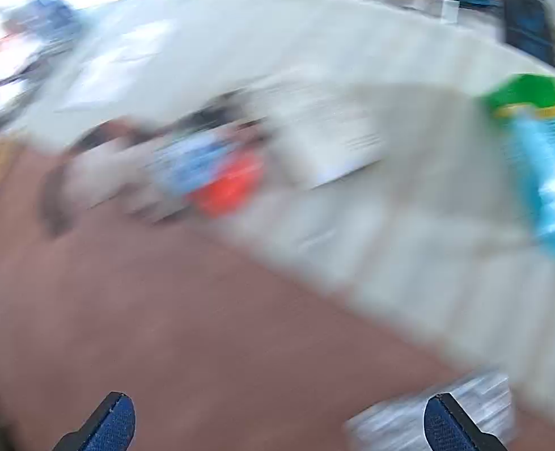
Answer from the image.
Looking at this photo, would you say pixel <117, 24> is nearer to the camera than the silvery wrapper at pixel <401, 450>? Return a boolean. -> false
